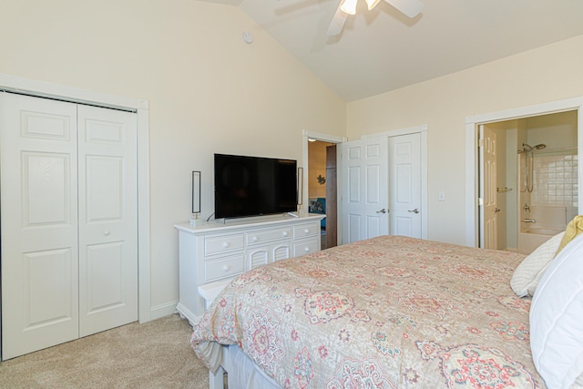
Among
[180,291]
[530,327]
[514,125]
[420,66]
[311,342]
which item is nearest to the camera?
[530,327]

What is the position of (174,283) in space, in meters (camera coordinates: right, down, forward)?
(-1.17, 0.89, 2.73)

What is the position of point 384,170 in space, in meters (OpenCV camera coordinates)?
(1.30, -0.33, 3.82)

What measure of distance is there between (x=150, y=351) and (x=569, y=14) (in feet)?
14.6

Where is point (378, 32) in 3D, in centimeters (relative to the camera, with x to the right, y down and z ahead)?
(97, -180, 304)

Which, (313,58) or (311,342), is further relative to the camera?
(313,58)

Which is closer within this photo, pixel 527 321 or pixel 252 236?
pixel 527 321

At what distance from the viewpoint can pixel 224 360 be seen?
154 cm

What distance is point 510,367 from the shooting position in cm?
69

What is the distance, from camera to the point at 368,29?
3.04 m

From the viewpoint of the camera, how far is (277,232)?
2984mm

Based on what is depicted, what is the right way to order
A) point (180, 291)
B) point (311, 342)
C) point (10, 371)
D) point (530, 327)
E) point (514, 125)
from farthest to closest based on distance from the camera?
point (514, 125), point (180, 291), point (10, 371), point (311, 342), point (530, 327)

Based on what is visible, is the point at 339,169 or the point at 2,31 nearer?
the point at 2,31

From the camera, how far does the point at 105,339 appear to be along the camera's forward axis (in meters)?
2.24

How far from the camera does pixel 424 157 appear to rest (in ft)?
11.9

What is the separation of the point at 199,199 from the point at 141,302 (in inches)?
42.8

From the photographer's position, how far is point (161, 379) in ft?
5.75

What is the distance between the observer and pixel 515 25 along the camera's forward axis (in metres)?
2.60

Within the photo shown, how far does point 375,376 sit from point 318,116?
3695 mm

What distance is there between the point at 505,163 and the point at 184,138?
5113 millimetres

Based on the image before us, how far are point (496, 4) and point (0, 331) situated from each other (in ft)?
15.6

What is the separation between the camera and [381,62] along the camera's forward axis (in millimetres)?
3453

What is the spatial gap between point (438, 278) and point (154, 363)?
193cm
